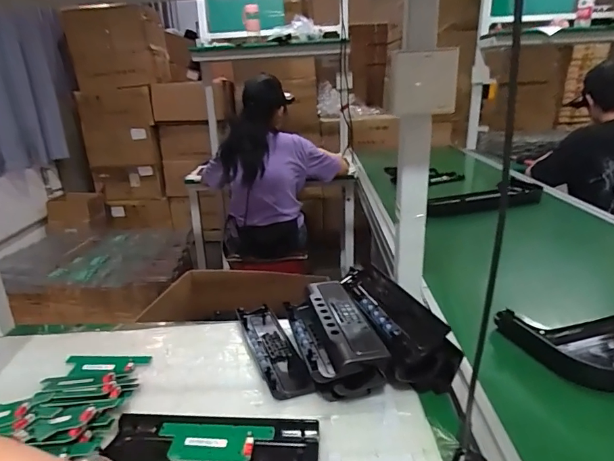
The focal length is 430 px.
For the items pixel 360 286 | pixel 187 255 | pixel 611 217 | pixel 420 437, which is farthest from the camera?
pixel 187 255

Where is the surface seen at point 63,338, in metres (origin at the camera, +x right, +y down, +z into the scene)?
(-0.443, 0.196, 0.756)

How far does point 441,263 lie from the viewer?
1.438 metres

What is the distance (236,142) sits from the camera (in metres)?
1.785

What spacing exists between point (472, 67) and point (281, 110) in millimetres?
1466

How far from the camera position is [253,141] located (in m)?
1.779

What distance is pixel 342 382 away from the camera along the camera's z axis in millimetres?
535

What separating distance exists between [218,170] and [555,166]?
1.456m

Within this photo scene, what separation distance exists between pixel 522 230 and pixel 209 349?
1.346m

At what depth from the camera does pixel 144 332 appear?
758 mm

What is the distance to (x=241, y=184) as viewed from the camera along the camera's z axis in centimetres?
167.0

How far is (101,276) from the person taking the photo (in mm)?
1753

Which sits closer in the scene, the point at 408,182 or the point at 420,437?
the point at 420,437

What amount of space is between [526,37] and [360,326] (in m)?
2.213

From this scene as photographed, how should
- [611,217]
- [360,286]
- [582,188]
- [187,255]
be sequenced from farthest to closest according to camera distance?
[187,255] > [582,188] > [611,217] > [360,286]

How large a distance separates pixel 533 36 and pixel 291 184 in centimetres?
147.4

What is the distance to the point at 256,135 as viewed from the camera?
5.787ft

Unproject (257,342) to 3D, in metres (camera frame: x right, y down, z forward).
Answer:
(-0.082, 0.186, 0.703)

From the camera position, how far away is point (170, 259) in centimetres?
191.7

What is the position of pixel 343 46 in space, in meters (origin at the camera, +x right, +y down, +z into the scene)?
(0.177, -0.918, 2.163)

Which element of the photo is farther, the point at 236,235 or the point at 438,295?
the point at 236,235

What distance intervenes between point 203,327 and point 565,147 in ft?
5.733

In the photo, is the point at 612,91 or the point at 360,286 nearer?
the point at 360,286
